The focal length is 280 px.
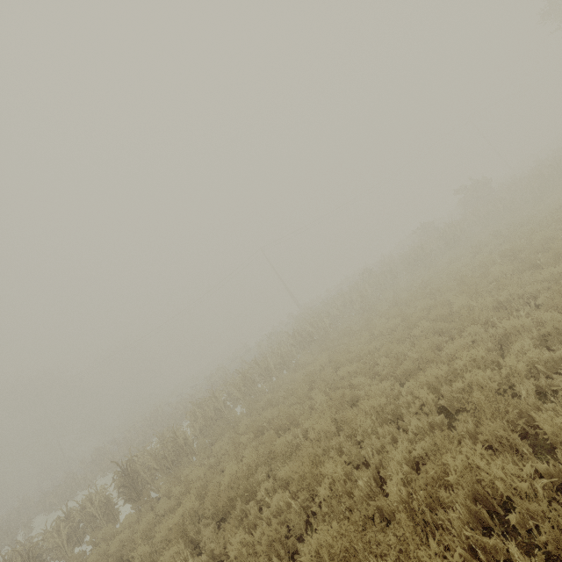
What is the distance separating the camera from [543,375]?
484 centimetres

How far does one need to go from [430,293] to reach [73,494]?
1101 inches

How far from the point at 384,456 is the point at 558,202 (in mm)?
14593

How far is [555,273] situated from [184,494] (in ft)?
38.9

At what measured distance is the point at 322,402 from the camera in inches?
326

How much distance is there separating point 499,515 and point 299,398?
6797mm

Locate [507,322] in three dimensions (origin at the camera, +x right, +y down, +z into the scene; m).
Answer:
(4.78, 0.88, 5.92)

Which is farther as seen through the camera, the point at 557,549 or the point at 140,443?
the point at 140,443

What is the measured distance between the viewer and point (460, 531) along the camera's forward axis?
3.13 m

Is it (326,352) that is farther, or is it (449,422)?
(326,352)

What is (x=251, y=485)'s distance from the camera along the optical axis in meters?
6.59

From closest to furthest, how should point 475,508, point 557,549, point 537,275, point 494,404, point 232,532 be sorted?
1. point 557,549
2. point 475,508
3. point 494,404
4. point 232,532
5. point 537,275

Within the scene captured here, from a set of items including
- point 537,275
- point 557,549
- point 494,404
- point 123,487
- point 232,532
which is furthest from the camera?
point 123,487

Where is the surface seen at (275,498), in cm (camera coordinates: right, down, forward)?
(-11, 425, 550)

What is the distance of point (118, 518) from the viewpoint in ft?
35.5

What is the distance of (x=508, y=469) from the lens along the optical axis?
3195 millimetres

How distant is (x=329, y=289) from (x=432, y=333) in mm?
28684

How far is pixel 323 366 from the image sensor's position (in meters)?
11.8

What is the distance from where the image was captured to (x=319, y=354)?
564 inches

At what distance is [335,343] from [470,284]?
6400 millimetres
